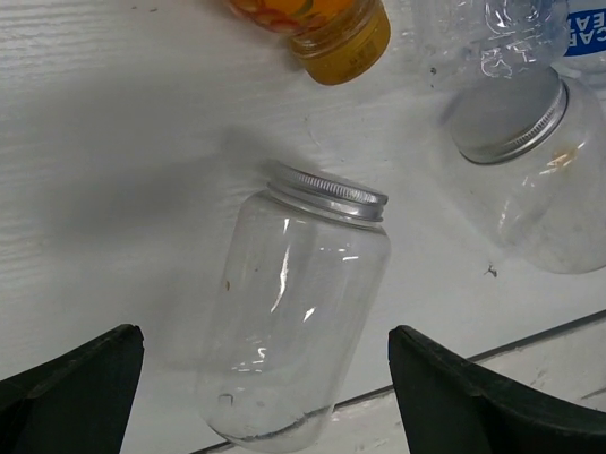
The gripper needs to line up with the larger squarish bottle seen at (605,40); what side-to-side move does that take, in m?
0.161 meters to the right
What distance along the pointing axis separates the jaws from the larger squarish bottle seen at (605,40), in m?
around 0.139 meters
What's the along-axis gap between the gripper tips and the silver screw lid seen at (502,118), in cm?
around 11.0 centimeters
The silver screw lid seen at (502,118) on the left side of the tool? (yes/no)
no
